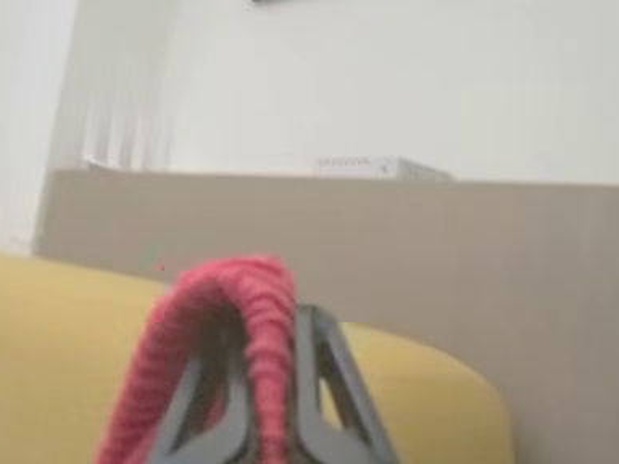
Operator: Depth to the spot at x=473, y=223, please.
Robot: 3.3 feet
Operator: Does the spot at x=57, y=221 lie farther from the camera than the spot at x=513, y=126? Return a boolean.
Robot: True
Operator: The spot at x=142, y=184 or the spot at x=403, y=277, farther from camera?
Robot: The spot at x=142, y=184
Operator: How far are the spot at x=57, y=221 and the spot at x=513, y=126 from each other?
Robot: 3.4 feet
Operator: Estimate how far from the lens the spot at x=7, y=152 is.
Robot: 6.6 feet
Operator: Depth to the spot at x=187, y=190, please.
Robot: 4.7 feet
